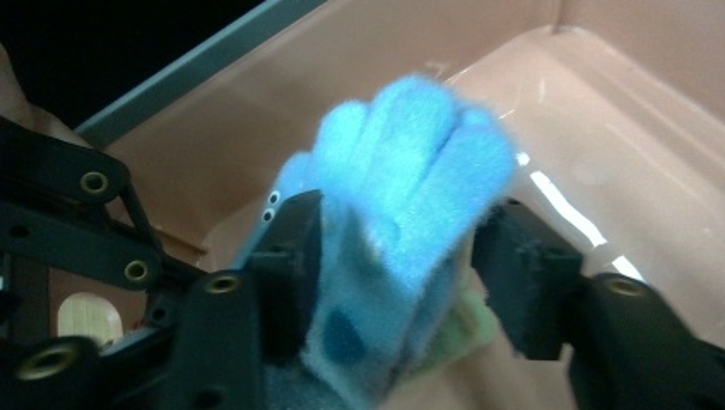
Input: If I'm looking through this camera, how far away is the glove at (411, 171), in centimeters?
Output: 8.5 centimetres.
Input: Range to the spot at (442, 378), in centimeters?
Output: 14.7 centimetres.
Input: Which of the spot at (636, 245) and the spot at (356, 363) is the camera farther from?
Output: The spot at (636, 245).
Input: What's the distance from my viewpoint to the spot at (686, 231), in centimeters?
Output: 14.2 centimetres.
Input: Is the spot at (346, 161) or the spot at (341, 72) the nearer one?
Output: The spot at (346, 161).
